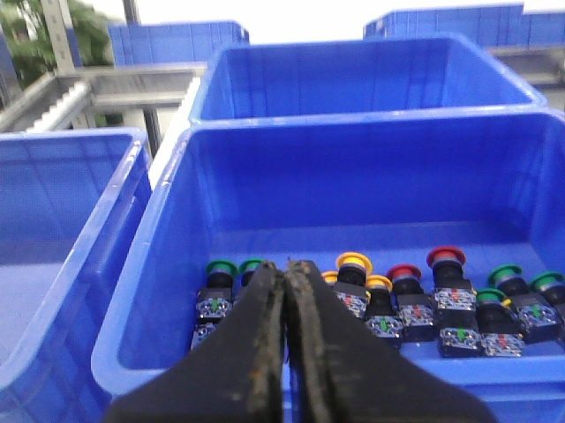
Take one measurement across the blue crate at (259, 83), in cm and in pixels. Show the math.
Physical span ~ 42.9 cm
Edge pixels: (200, 86), (510, 70)
Apparent span = sqrt((510 - 200)**2 + (86 - 70)**2) = 310 px
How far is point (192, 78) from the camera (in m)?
1.153
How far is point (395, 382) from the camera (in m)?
0.065
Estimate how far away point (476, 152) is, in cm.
51.7
